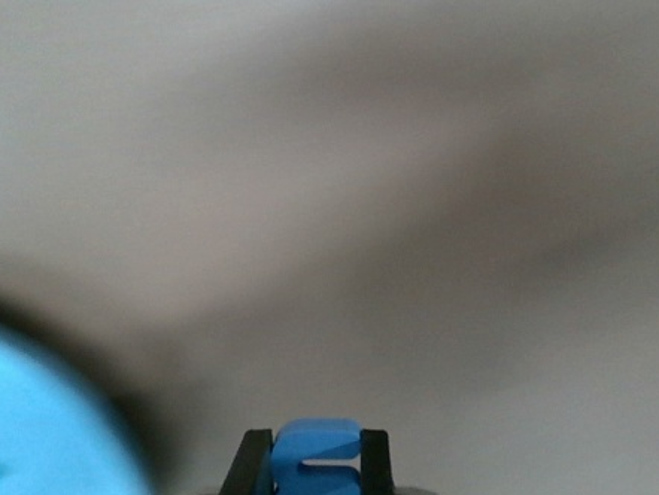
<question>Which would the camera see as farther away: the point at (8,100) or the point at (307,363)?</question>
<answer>the point at (307,363)</answer>
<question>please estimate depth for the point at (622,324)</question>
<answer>20.8 cm</answer>
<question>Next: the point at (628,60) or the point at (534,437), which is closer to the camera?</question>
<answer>the point at (628,60)</answer>
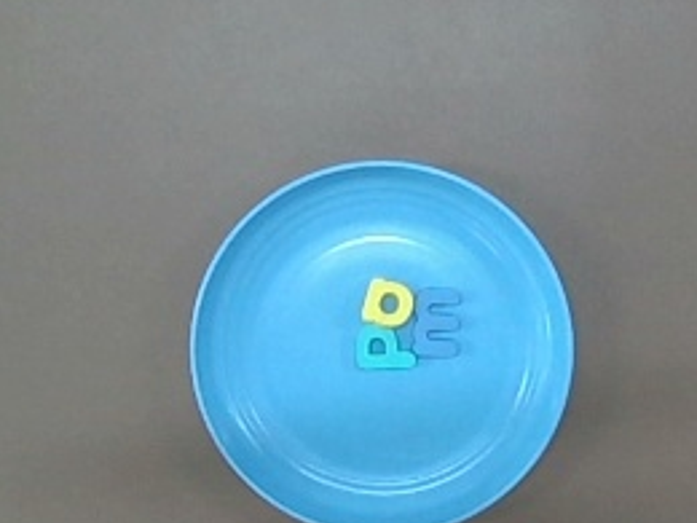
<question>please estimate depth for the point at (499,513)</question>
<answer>55.9 cm</answer>
